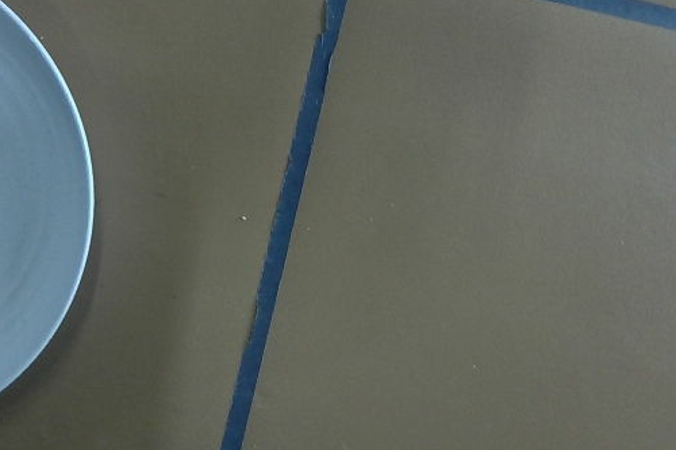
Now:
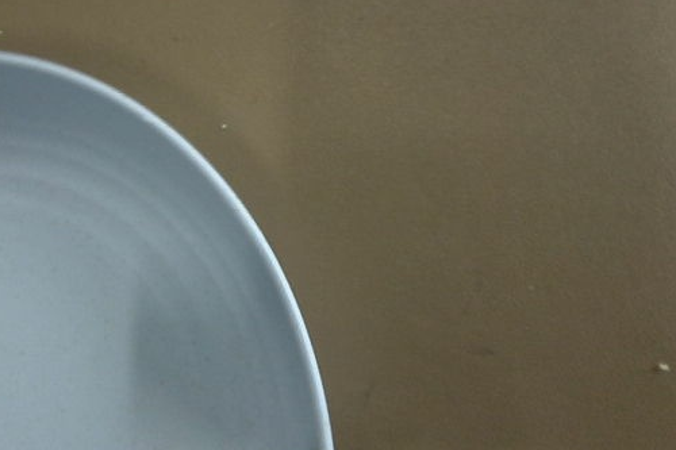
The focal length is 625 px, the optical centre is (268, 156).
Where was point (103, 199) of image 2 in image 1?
out of view
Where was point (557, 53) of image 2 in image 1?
[240, 43]
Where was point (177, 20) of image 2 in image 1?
out of view
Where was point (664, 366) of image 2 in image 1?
[244, 217]
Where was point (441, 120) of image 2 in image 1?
[169, 65]
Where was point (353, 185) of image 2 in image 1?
[111, 90]
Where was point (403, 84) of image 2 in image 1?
[153, 38]
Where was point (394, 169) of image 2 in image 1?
[136, 86]
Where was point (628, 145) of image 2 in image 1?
[261, 103]
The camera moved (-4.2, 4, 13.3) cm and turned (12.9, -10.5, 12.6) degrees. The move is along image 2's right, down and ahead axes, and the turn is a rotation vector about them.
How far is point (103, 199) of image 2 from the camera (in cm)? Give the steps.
Same point in image 1: out of view, so can't triangulate
Depth ≈ 18.9 cm
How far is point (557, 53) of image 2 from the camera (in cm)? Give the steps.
Same point in image 1: (240, 43)
Lens distortion: small
Corrected for the turn = (240, 43) rotated by (-12.9, 10.5, -12.6) degrees = (346, 180)
Shift in x = 346 - 557 = -211 px
Pixels from centre = 346 - 268 = 78 px
Depth = (focal length · move right - pixels from centre · move ahead) / shift = (625 · (-4.2) - 78 · 13.3) / (-211) = (-2625 - 1037.4) / (-211) = -3662.4 / (-211) = 17.4 cm
